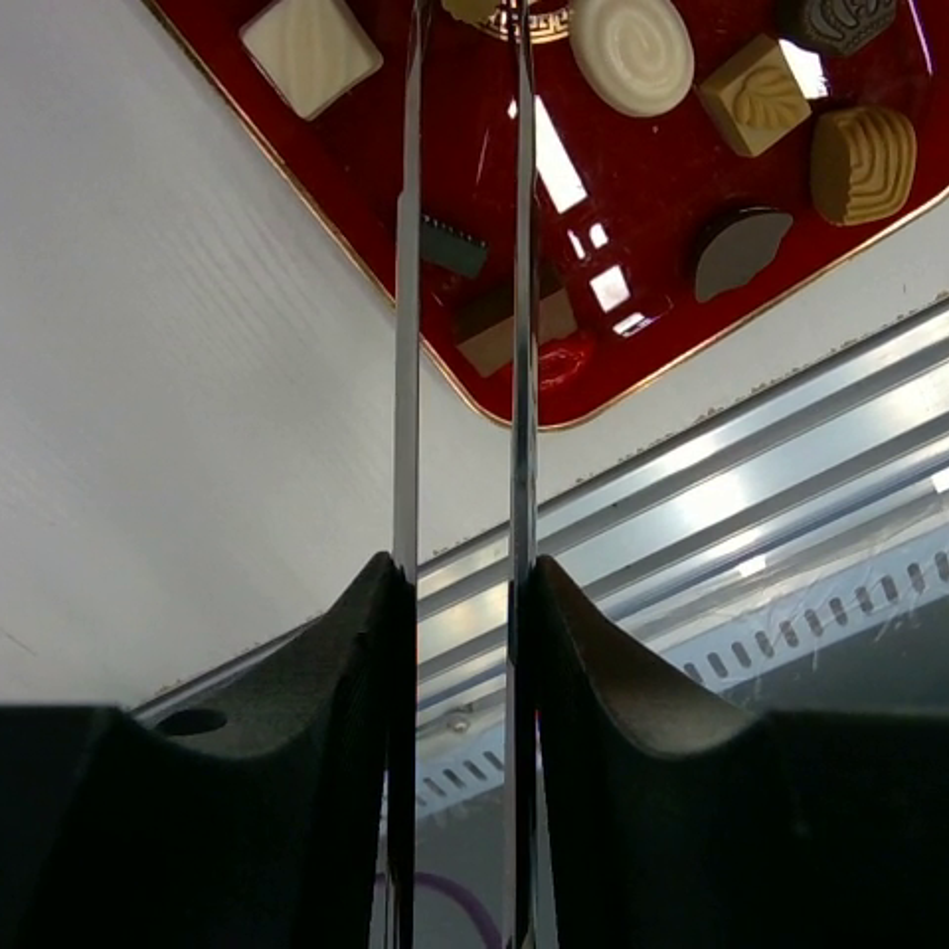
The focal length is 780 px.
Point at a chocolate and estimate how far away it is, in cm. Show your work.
Pixel: (831, 30)
Edges: (779, 28), (886, 28)
Apparent size = 886 - 779 = 107 px
Actual size ~ 2.5 cm
Depth = focal length * actual size / apparent size = 780 * 2.5 / 107 = 18.2 cm
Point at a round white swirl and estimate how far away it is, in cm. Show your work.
Pixel: (629, 44)
Edges: (576, 58), (694, 58)
Apparent size = 694 - 576 = 118 px
Actual size ~ 3.0 cm
Depth = focal length * actual size / apparent size = 780 * 3.0 / 118 = 19.8 cm
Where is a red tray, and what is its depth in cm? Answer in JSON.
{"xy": [661, 176], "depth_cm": 22.1}
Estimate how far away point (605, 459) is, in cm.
27.5
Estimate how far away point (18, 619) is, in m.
0.297
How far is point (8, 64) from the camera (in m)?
0.197
